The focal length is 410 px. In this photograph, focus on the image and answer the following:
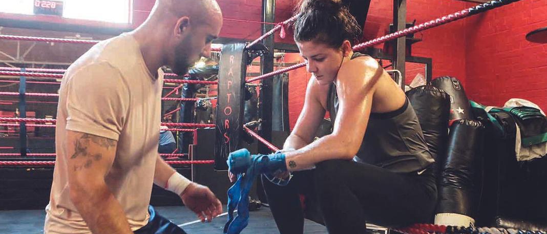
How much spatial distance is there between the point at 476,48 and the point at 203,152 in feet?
13.1

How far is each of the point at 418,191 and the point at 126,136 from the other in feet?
3.05

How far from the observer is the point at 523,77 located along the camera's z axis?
4.71 metres

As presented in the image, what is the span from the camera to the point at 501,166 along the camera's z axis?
9.95 ft

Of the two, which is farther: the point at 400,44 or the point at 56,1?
the point at 56,1

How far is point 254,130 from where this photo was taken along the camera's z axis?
13.8 ft

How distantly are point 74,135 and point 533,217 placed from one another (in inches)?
135

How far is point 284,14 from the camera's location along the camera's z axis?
205 inches

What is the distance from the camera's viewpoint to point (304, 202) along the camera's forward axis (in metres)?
2.34

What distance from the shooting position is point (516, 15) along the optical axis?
4.85 metres

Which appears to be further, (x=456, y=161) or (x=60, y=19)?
(x=60, y=19)

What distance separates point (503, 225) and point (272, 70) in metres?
2.08

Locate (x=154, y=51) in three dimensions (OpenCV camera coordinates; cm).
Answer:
(-32, -18, 110)

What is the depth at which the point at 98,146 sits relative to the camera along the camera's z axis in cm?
89

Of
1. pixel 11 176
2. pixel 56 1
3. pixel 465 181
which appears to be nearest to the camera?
pixel 465 181

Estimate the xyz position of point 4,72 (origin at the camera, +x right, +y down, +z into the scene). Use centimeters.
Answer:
(-203, -33, 311)

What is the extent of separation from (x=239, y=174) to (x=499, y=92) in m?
4.82

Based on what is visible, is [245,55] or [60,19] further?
[60,19]

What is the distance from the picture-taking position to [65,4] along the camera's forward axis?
5.10 m

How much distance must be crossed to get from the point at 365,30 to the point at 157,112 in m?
4.73

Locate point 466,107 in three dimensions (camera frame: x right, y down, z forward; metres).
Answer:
(1.62, -0.08, 3.38)

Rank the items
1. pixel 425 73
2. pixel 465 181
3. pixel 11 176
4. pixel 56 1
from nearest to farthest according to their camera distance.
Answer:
pixel 465 181
pixel 11 176
pixel 56 1
pixel 425 73

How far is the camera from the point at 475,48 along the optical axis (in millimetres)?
5576
